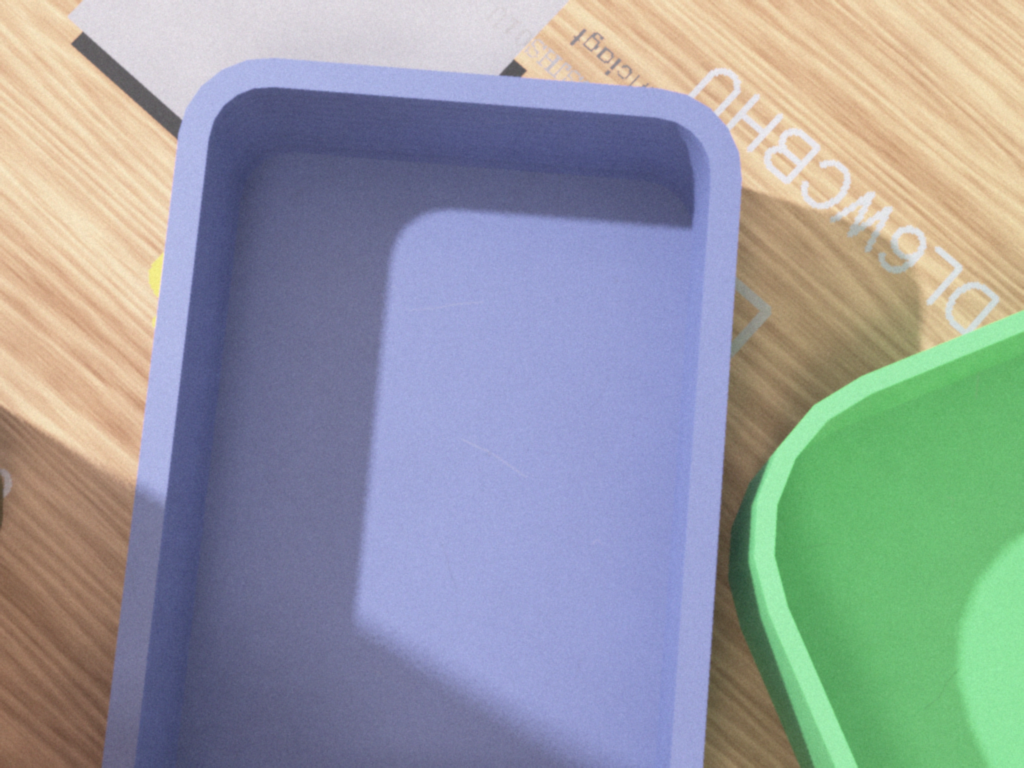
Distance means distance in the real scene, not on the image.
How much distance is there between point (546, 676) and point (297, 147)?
0.410 feet

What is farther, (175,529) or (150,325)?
(150,325)

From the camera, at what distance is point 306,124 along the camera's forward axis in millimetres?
408

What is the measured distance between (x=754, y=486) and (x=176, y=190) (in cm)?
12.8

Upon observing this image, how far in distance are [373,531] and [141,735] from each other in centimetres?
7.1

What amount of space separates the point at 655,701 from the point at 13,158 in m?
0.183

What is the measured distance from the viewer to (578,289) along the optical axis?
42.3cm

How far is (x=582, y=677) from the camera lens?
1.337 ft

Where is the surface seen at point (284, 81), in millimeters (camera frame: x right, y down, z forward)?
(-45, -59, 386)

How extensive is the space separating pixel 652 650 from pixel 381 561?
6.0 cm

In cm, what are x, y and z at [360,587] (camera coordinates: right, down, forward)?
(-3.2, 4.3, 41.1)

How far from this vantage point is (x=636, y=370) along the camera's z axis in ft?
1.376

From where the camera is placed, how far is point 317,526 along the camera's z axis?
0.414 meters

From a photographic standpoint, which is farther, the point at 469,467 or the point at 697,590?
the point at 469,467

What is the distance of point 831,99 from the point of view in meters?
0.433

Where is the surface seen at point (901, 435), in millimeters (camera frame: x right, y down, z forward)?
(83, 11, 416)

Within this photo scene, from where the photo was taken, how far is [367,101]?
39.0cm

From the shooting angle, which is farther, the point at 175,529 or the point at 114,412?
the point at 114,412

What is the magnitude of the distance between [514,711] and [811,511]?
0.246ft

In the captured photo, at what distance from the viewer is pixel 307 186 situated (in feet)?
1.402

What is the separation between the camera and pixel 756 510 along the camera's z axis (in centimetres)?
36.9
